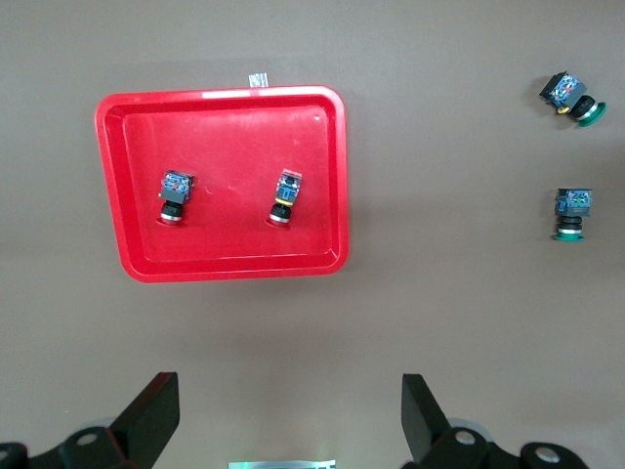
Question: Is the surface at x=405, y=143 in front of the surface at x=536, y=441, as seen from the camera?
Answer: yep

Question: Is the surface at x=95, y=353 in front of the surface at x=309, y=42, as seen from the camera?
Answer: nope

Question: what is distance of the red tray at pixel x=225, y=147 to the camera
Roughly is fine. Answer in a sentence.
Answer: From the viewpoint of this photo, the red tray at pixel x=225, y=147 is 0.53m away.

